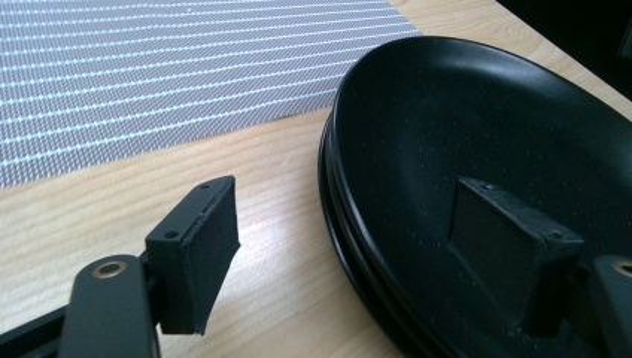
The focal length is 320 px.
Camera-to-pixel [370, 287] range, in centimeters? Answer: 11.7 cm
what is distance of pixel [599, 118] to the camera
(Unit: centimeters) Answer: 20.5 cm
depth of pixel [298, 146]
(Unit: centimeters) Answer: 18.9 cm
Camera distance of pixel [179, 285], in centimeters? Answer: 6.7 cm
